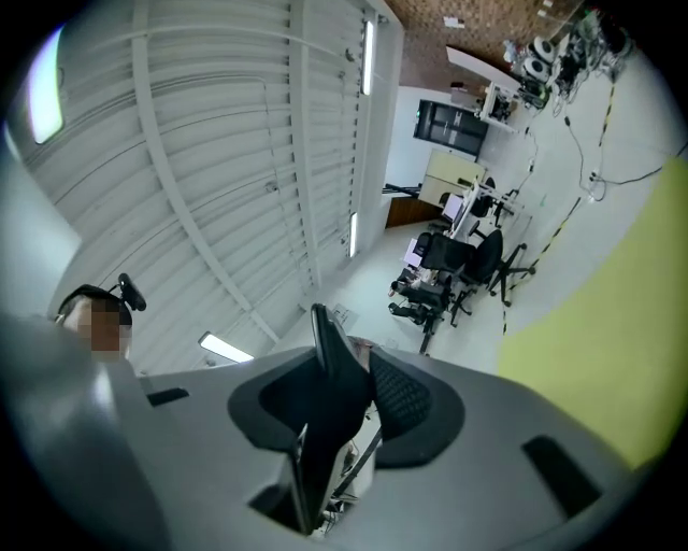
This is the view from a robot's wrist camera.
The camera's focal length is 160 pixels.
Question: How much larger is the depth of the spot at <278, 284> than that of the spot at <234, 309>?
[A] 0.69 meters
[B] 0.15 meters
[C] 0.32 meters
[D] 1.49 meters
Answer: A

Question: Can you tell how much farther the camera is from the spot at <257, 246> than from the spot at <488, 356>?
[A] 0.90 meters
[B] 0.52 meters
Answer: A

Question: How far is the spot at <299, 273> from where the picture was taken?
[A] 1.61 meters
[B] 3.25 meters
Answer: B

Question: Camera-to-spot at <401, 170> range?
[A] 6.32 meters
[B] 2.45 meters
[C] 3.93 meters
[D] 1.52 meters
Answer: A

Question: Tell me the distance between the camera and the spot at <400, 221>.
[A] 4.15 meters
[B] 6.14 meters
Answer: B

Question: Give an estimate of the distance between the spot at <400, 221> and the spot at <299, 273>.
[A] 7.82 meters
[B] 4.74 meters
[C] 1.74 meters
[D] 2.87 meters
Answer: B

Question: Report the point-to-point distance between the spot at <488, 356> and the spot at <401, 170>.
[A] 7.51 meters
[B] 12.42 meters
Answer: A

